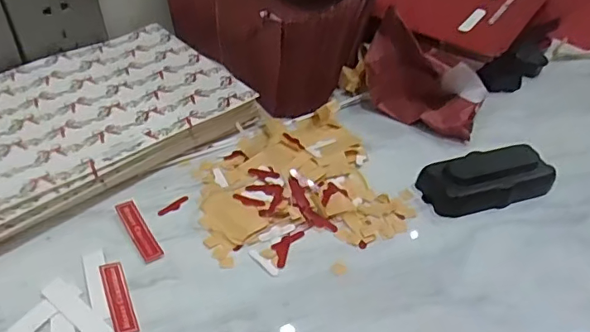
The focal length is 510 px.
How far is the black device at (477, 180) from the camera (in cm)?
41.5
